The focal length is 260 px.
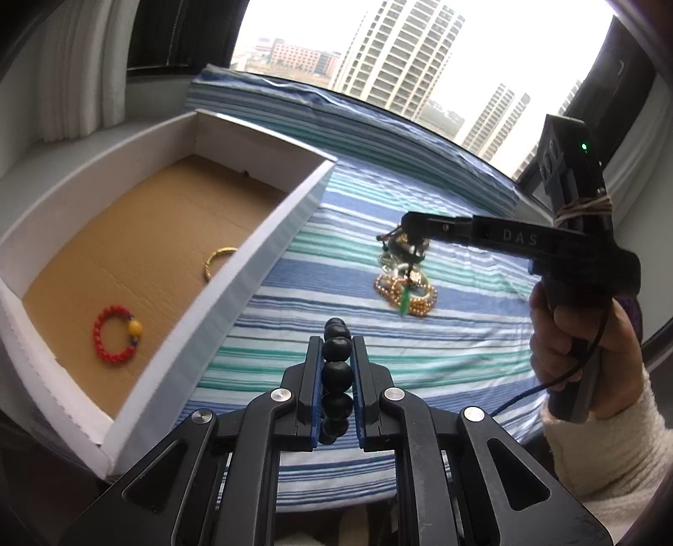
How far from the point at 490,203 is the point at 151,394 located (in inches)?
41.89

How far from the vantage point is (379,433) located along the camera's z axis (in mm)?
64

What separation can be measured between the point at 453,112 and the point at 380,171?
1.489ft

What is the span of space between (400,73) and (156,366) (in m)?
0.949

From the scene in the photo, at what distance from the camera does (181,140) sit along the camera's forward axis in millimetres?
386

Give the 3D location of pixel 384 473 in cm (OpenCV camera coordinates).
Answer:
(5.7, 22.0, 22.7)

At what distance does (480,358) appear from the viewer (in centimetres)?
38.0

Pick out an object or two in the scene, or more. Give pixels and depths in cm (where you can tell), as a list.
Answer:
- slim gold bangle (217, 261)
- red beaded bracelet (114, 336)
- shallow white cardboard box (268, 239): 25.7 cm
- fleecy cream sleeve (605, 444)

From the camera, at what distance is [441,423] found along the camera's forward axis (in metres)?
0.066

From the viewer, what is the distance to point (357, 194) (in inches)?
21.59

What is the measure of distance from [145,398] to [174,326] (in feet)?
0.457

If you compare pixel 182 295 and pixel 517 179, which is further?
pixel 517 179

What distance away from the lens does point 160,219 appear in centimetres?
32.3

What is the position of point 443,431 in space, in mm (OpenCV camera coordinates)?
(33, 46, 63)

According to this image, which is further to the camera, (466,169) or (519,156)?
(519,156)

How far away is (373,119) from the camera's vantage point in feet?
2.026

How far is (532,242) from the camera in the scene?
0.102 m
